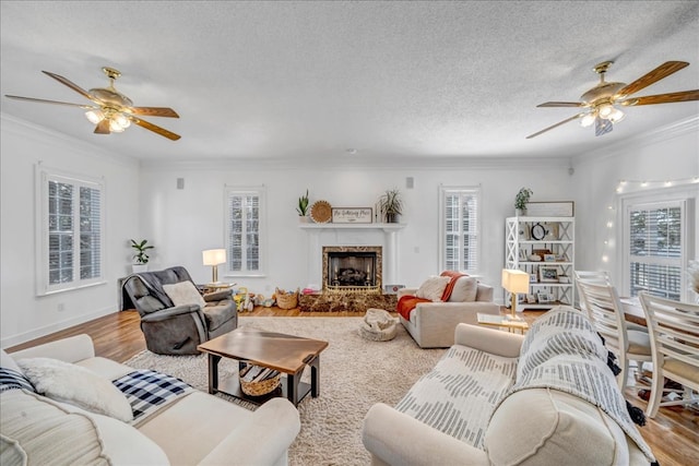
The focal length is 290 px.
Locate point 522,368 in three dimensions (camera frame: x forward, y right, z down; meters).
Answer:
(1.45, 0.88, 0.69)

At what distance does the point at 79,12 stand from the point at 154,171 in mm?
4310

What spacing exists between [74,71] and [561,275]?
276 inches

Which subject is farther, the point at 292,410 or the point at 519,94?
the point at 519,94

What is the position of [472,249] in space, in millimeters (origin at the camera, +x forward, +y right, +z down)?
(5449, 2347, 313)

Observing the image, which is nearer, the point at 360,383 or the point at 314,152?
the point at 360,383

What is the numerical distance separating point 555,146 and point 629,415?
15.0 feet

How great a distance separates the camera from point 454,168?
5.40 metres

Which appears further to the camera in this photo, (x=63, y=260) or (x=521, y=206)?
(x=521, y=206)

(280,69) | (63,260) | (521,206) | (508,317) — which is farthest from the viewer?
(521,206)

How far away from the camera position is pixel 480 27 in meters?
1.90

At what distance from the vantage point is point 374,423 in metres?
1.18

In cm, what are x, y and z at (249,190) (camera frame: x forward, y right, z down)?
(554, -194, -83)

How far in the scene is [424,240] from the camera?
546 cm

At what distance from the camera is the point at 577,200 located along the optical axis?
203 inches

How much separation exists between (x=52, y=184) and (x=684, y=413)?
284 inches

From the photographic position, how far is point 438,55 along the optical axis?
2.19 metres

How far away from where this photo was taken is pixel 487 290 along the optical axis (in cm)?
349

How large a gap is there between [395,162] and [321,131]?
2.00m

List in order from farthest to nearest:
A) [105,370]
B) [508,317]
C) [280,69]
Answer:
1. [508,317]
2. [280,69]
3. [105,370]

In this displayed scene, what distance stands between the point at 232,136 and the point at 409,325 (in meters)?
3.56

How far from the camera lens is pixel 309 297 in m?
4.94

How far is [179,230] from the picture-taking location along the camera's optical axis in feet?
18.2
